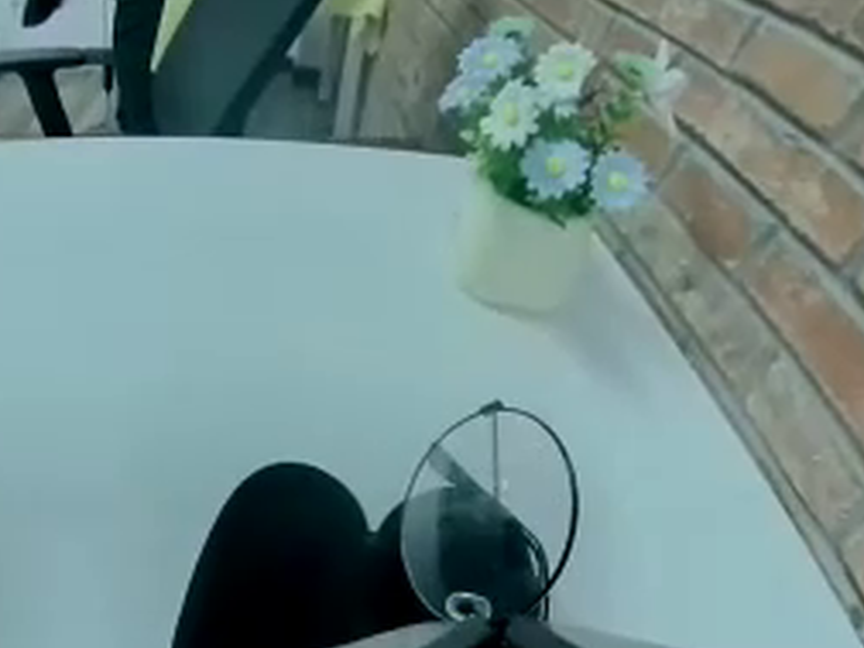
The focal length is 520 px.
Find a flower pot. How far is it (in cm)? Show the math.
Location: (516, 258)
Opposite edges: (459, 231), (577, 278)
Apparent span = sqrt((577 - 459)**2 + (278 - 231)**2) = 127 px
Real span ~ 9.0 cm
Distance = focal length * real span / apparent span = 520 * 9.0 / 127 = 36.9 cm
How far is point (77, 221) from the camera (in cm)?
30.0
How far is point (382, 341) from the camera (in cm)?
32.0
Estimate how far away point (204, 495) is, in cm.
22.1
